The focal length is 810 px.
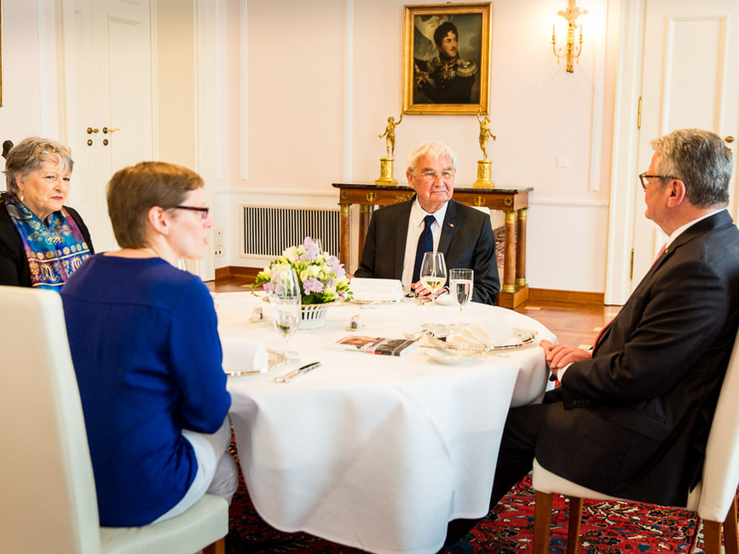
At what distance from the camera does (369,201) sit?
7102 mm

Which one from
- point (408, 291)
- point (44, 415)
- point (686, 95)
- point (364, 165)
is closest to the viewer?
point (44, 415)

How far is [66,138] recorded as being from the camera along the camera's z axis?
255 inches

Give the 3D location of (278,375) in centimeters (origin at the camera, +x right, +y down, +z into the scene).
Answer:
(-22, 24, 198)

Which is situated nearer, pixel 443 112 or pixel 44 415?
pixel 44 415

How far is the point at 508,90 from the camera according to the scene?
22.7ft

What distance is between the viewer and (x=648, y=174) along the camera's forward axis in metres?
2.26

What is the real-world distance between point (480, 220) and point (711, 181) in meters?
1.45

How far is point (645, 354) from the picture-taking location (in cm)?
200

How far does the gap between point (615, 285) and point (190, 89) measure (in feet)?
14.0

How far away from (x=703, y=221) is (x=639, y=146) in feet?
15.5

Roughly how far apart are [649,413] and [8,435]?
148 centimetres

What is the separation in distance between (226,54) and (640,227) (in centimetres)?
422

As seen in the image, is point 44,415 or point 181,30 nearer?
point 44,415

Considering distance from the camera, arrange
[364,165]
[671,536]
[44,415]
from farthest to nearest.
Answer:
[364,165] → [671,536] → [44,415]

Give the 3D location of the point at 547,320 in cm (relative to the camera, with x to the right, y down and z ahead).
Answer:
(137, 33, 624)

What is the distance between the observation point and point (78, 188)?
671cm

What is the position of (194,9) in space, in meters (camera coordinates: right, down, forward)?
(-1.62, -2.48, 7.54)

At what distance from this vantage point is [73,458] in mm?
1586

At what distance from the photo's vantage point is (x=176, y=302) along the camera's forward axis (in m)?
1.69

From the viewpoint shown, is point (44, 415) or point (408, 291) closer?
point (44, 415)

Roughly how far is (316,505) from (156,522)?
408 mm

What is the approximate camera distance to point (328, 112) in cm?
762
